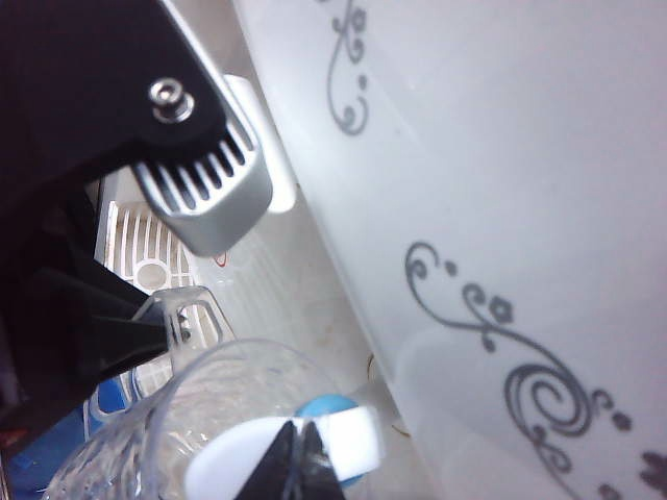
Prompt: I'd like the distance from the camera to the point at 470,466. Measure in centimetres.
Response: 9.2 centimetres

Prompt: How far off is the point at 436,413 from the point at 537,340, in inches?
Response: 1.2 inches

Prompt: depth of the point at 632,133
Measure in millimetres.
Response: 57 millimetres

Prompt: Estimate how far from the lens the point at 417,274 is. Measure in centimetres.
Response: 9.1 centimetres

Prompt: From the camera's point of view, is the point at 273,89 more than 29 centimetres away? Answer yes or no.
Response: no

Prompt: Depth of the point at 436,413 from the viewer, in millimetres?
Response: 96 millimetres

